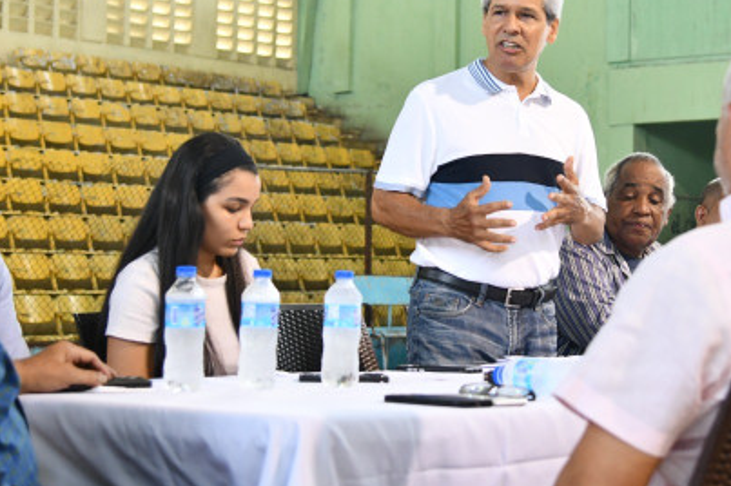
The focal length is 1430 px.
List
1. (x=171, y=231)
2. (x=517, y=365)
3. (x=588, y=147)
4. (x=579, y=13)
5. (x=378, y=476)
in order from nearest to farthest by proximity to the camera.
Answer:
(x=378, y=476) → (x=517, y=365) → (x=171, y=231) → (x=588, y=147) → (x=579, y=13)

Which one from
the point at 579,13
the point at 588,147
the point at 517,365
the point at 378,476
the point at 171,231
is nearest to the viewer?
the point at 378,476

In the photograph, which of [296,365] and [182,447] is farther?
[296,365]

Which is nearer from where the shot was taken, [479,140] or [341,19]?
[479,140]

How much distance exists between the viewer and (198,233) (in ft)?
9.95

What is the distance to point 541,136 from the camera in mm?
3452

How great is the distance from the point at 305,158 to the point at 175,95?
1.24m

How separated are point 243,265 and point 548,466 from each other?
1.19 m

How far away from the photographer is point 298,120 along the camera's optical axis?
42.4ft

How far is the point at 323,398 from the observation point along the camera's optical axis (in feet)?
7.06

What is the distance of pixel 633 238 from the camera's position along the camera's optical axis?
13.3 feet

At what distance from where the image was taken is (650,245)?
4.16 m

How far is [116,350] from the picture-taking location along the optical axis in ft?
9.72

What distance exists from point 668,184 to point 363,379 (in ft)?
5.89

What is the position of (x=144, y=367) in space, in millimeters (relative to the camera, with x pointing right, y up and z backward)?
(-453, -254, -2970)

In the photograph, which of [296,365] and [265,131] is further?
[265,131]

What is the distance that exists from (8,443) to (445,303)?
5.56ft

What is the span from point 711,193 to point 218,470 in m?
2.55

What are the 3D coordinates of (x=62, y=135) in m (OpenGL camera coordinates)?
(-2.20, 0.79, -10.46)

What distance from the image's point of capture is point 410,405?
206 cm

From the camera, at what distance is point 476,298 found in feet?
10.6

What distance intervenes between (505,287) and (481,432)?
1226mm

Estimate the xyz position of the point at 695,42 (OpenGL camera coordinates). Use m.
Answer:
(2.60, 1.57, -11.12)
